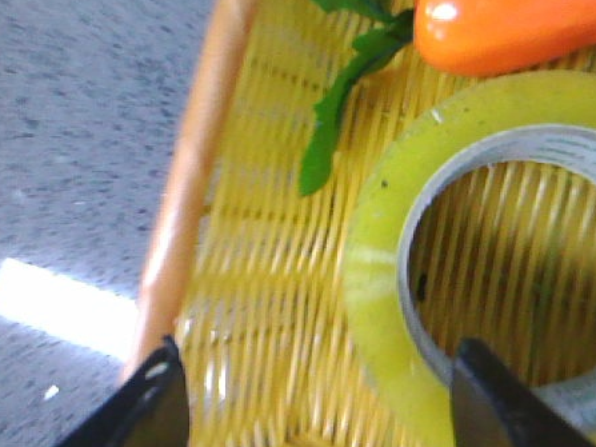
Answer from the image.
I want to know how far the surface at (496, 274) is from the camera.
~231mm
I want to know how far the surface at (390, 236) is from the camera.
~189mm
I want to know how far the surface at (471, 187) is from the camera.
~235mm
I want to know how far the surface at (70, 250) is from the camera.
~269mm
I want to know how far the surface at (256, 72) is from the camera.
~204mm
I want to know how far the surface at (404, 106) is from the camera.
~243mm
